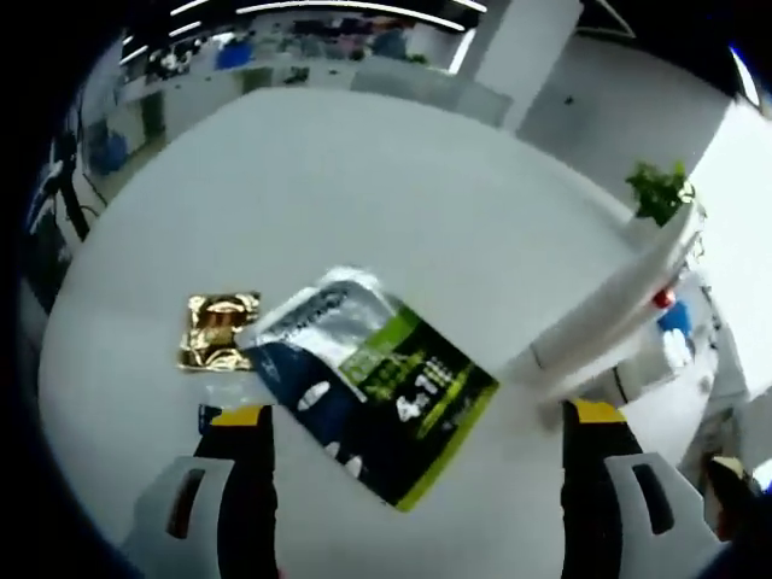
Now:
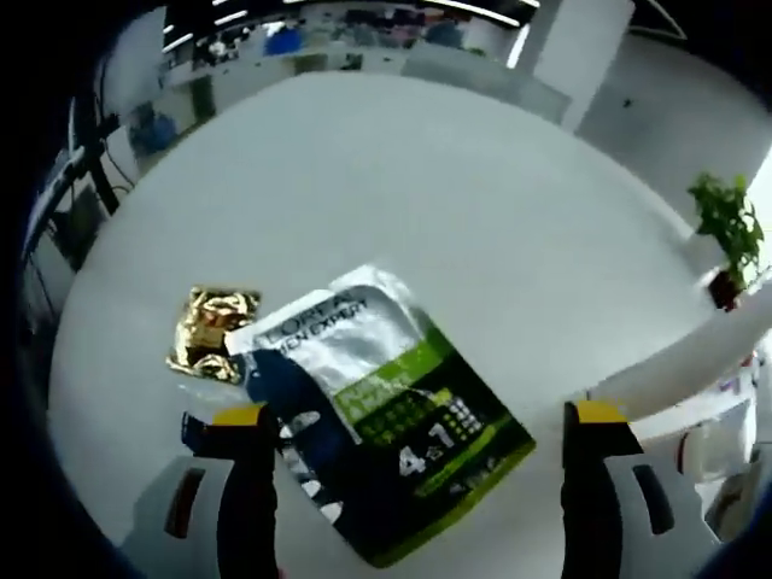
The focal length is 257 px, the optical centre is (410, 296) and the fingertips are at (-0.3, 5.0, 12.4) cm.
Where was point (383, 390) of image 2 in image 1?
[374, 356]
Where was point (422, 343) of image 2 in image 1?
[396, 318]
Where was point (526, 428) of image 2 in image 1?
[488, 373]
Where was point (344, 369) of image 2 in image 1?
[341, 345]
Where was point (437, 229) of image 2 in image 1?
[395, 230]
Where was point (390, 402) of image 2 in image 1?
[381, 364]
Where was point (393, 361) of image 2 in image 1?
[377, 334]
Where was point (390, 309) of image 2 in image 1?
[366, 296]
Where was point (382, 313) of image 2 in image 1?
[361, 299]
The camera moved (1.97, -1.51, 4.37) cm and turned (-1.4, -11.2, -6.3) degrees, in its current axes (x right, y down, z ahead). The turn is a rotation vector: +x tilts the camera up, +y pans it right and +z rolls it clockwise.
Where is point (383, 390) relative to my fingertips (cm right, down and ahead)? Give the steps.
Same point in image 1: (374, 356)
Lens distortion: small
Corrected for the turn = (374, 356) rotated by (1.4, 11.2, 6.3) degrees = (419, 347)
Disparity in y = 347 - 390 = -43 px
Pixels from centre = 347 - 296 = 51 px
Depth = (focal length * move down - pixels from centre * move ahead) / disparity = (257 * (-1.51) - 51 * 4.37) / (-43) = (-388.07 - 222.87) / (-43) = -610.94 / (-43) = 14.2 cm
Right of the camera ≈ -1.6 cm
Down from the camera ≈ 5.5 cm
Offset = (right, down, depth) - fingertips = (-1.6, 5.5, 14.2) - (-0.3, 5.0, 12.4) = (-1.3, 0.5, 1.8) cm
Would the fingertips close on that exact spot? no
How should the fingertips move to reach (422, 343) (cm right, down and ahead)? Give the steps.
Same point in image 1: (396, 318)
Lens distortion: small
Corrected for the turn = (396, 318) rotated by (1.4, 11.2, 6.3) degrees = (444, 313)
Disparity in y = 313 - 343 = -30 px
Pixels from centre = 313 - 296 = 17 px
Depth = (focal length * move down - pixels from centre * move ahead) / disparity = (257 * (-1.51) - 17 * 4.37) / (-30) = (-388.07 - 74.29) / (-30) = -462.36 / (-30) = 15.4 cm
Right of the camera = (x - centre x) * depth / focal length = (422 - 410) * 15.4 / 257 = 0.7 cm
Down from the camera = (y - centre y) * depth / focal length = (343 - 296) * 15.4 / 257 = 2.8 cm
Offset = (right, down, depth) - fingertips = (0.7, 2.8, 15.4) - (-0.3, 5.0, 12.4) = (1.0, -2.2, 3.0) cm
Would the fingertips close on that exact spot? no
